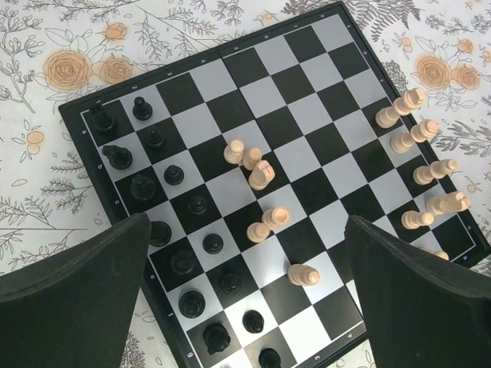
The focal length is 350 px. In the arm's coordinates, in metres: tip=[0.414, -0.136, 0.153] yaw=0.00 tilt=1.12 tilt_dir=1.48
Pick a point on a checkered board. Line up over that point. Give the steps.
Checkered board: at (290, 88)
Where the gripper would land: (223, 241)
Error right in the picture ≈ 0.057 m
Error up in the picture ≈ 0.138 m
Picture right, in the arm's axes = (cos(yaw), sin(yaw)) = (cos(0.00), sin(0.00)) = (1.000, 0.000)
Picture up, in the arm's axes = (-sin(yaw), cos(yaw)) = (0.000, 1.000)
Move = error right × picture right + error up × picture up = 0.057 × (1.000, 0.000) + 0.138 × (0.000, 1.000) = (0.057, 0.138) m
Goal = tip + move = (0.414, -0.136) + (0.057, 0.138) = (0.471, 0.002) m
Distance to move = √(0.057² + 0.138²) = 0.149 m
Lined up to begin with (within 0.02 m)? 0.149 ≥ 0.02, so no
